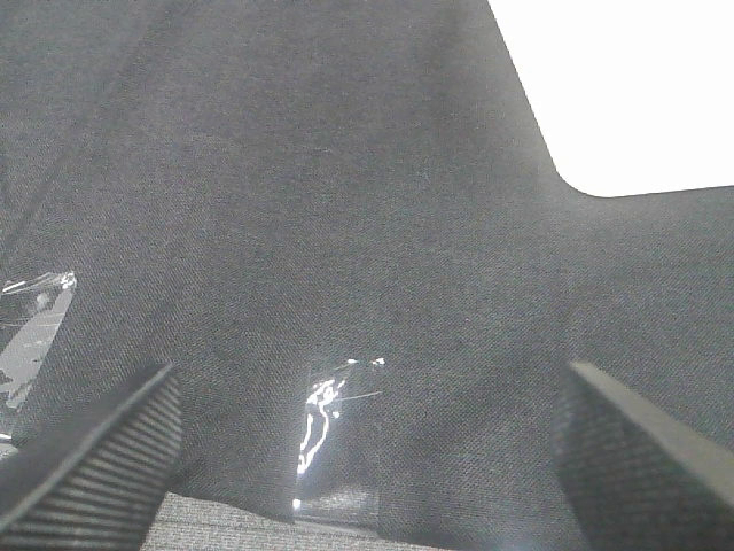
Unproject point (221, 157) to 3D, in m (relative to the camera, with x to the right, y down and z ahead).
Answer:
(-0.112, -0.075, 0.441)

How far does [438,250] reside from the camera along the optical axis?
0.398 meters

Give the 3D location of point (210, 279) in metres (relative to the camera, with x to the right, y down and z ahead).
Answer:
(-0.104, 0.016, 0.381)

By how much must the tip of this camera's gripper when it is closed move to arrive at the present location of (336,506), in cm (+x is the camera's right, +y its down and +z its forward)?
(-1.7, 10.3, 18.8)

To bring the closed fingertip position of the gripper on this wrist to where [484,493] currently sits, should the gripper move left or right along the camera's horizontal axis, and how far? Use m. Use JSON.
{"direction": "right", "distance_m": 0.063}

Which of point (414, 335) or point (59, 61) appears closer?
point (414, 335)

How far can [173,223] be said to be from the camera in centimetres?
40.6

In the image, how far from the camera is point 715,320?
0.371 m

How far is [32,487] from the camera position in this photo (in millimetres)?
73

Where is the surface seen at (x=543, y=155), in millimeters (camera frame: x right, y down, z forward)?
(137, -78, 448)

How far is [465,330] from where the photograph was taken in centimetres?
36.5

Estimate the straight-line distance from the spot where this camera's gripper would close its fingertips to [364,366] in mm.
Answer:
233

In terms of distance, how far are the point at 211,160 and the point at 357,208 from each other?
0.394ft

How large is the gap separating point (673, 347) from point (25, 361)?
0.395m

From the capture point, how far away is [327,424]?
332 mm

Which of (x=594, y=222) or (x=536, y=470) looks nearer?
(x=536, y=470)

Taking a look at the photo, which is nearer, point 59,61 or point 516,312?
point 516,312

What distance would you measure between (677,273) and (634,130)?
13.3cm

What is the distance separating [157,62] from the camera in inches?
19.65

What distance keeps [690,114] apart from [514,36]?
0.163 metres

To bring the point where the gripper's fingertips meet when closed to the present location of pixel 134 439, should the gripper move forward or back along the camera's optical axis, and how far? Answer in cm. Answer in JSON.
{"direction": "back", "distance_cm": 2.5}

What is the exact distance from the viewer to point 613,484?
97mm

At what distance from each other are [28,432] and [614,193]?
411 mm

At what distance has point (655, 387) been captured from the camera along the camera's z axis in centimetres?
34.6

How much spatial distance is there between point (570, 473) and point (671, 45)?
52.2cm
